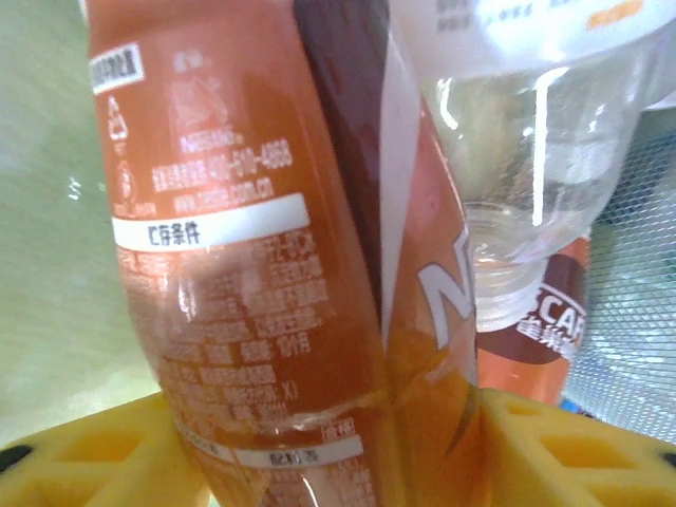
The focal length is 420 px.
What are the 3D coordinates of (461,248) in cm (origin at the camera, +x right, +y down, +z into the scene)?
(1.9, -0.1, 6.3)

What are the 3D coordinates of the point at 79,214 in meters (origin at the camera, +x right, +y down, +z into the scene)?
(-0.049, -0.007, 0.079)

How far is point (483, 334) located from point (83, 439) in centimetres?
12.3

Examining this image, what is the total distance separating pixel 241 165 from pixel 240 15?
1.5cm

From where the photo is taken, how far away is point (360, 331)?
0.05 metres

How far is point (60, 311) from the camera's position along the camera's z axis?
0.08 meters

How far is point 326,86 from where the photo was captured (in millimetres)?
46

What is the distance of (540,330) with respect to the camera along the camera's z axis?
147 millimetres

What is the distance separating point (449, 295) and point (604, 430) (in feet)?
0.12

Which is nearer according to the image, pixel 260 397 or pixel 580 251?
pixel 260 397

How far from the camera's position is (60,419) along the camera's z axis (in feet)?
0.30

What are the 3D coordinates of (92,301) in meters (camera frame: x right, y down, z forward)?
(-0.051, 0.010, 0.086)

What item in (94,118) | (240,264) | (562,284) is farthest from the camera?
(562,284)

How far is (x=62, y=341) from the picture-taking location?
0.280ft

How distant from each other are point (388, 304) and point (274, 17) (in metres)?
0.04

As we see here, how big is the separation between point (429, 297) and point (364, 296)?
0.01 m

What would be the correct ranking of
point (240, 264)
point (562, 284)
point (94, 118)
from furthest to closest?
point (562, 284)
point (94, 118)
point (240, 264)

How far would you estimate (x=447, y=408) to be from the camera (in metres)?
0.06

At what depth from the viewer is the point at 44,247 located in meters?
0.08

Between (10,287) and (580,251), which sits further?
(580,251)

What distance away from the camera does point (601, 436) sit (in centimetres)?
6.4

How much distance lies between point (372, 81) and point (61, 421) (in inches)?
3.83
